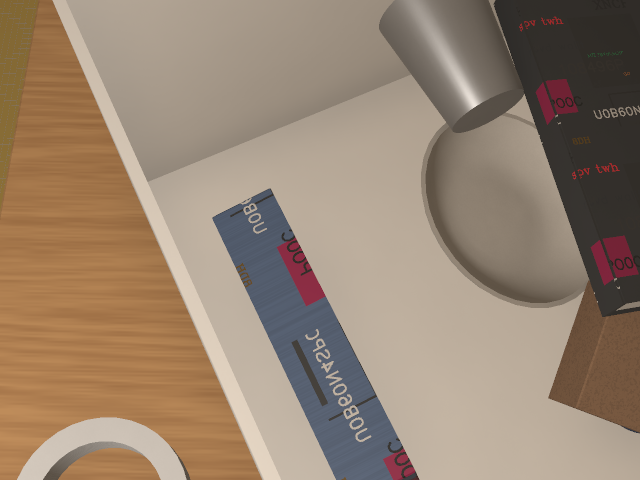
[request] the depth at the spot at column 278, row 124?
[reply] 0.601 m
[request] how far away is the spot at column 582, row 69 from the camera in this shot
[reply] 0.456 m
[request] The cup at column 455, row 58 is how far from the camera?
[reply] 0.459 m
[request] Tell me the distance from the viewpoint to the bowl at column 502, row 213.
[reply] 0.513 m
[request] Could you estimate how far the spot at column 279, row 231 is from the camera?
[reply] 0.466 m
